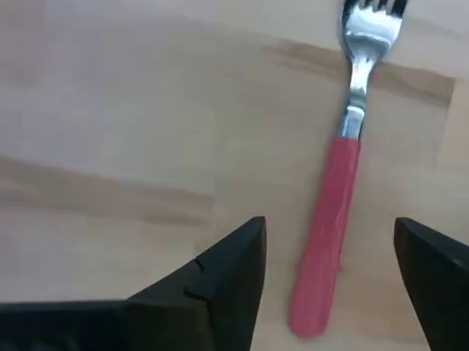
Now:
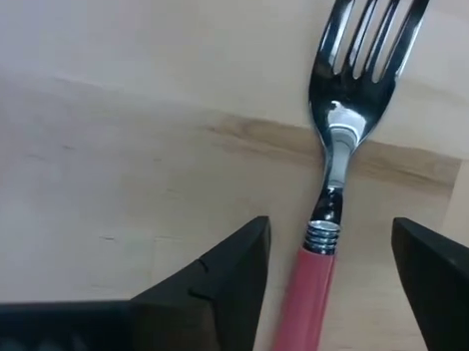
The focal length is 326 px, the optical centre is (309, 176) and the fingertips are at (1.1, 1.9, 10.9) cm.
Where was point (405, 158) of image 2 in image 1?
[412, 76]
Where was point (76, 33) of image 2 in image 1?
out of view
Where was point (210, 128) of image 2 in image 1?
[269, 49]
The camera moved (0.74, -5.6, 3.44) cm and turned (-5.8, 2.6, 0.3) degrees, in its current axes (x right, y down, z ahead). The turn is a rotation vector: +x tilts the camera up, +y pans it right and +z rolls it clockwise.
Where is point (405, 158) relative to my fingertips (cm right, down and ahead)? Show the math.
Same point in image 1: (412, 76)
Lens distortion: small
Corrected for the turn = (412, 76) rotated by (5.8, -2.6, -0.3) degrees = (399, 40)
Shift in y = 40 - 158 = -118 px
Pixels from centre = 40 - 176 = -136 px
Depth = (focal length * move down - pixels from centre * move ahead) / shift = (326 * (-5.6) - (-136) * 3.44) / (-118) = (-1825.6 - (-467.84)) / (-118) = -1357.76 / (-118) = 11.5 cm
Right of the camera = (x - centre x) * depth / focal length = (405 - 309) * 11.5 / 326 = 3.4 cm
Down from the camera = (y - centre y) * depth / focal length = (158 - 176) * 11.5 / 326 = -0.6 cm
From the fingertips = (right, down, depth) - fingertips = (3.4, -0.6, 11.5) - (1.1, 1.9, 10.9) = (2.3, -2.5, 0.6) cm
Between the fingers? no
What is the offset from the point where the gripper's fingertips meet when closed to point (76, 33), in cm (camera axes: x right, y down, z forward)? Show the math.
Same point in image 1: out of view, so can't triangulate
Depth by eye ~ 9.2 cm
Right of the camera = (x - centre x) * depth / focal length = (76 - 309) * 9.2 / 326 = -6.6 cm
Down from the camera = (y - centre y) * depth / focal length = (33 - 176) * 9.2 / 326 = -4.0 cm
From the fingertips = (right, down, depth) - fingertips = (-6.6, -4.0, 9.2) - (1.1, 1.9, 10.9) = (-7.7, -5.9, -1.7) cm
Between the fingers? no
